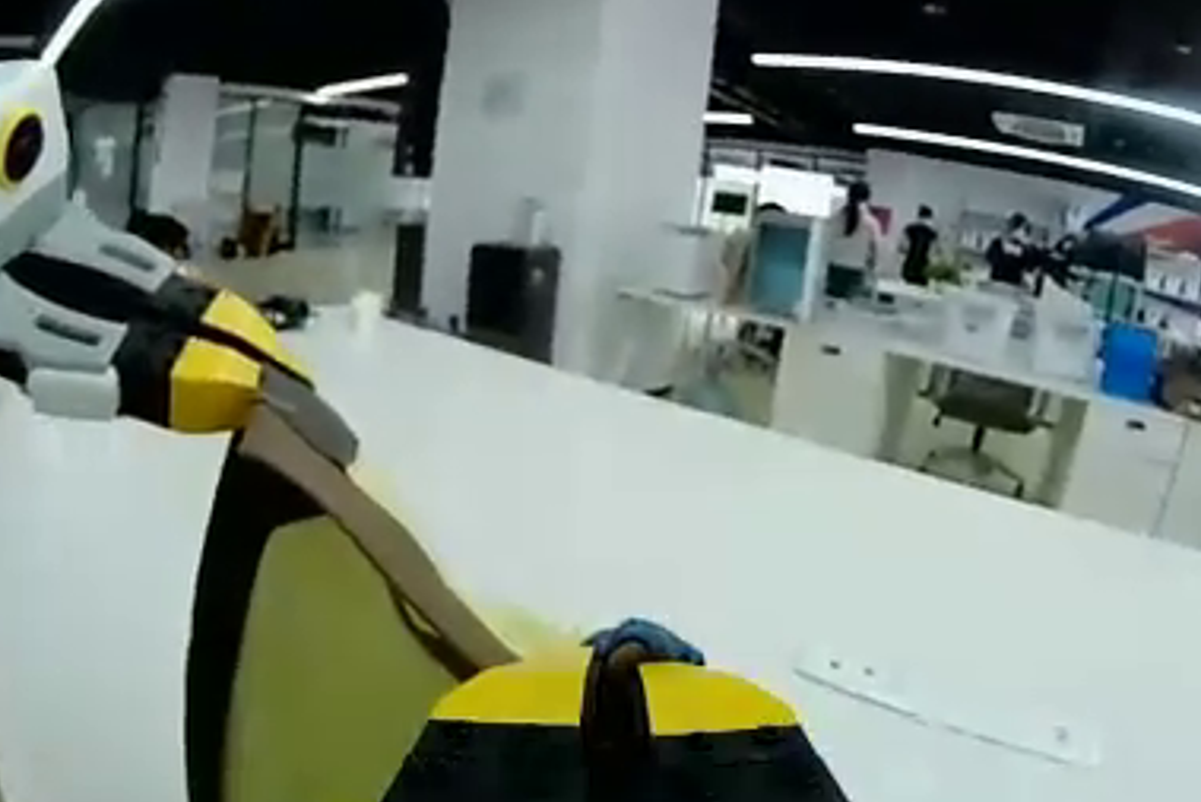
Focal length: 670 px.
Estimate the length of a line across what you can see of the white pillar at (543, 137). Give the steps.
Real size ≈ 137.7 cm
Edge pixels: (439, 125), (697, 157)
Size in the image = √((697 − 439)² + (157 − 125)²) = 260 px
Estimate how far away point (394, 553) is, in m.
0.165
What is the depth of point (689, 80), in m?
3.346
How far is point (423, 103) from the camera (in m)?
3.439
